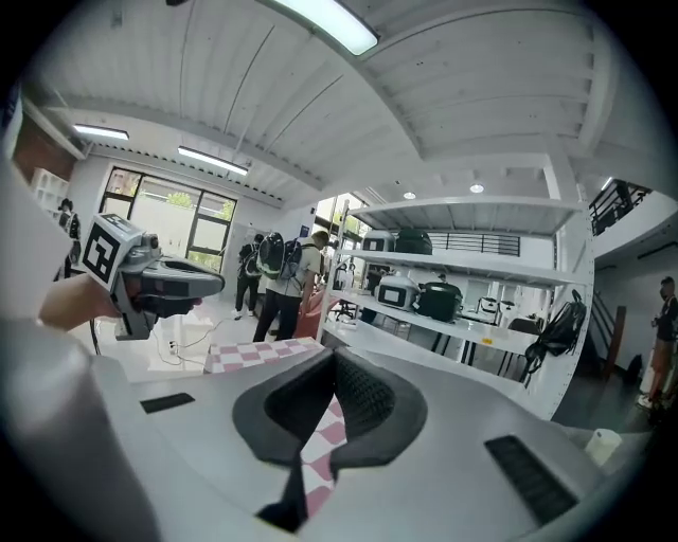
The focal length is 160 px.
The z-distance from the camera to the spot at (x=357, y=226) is 6.75 m.
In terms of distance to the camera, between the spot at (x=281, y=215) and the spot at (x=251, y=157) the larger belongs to the spot at (x=281, y=215).
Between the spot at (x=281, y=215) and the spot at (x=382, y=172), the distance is 3.22 m.
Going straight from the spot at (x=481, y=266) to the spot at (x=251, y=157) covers 3.02 m.
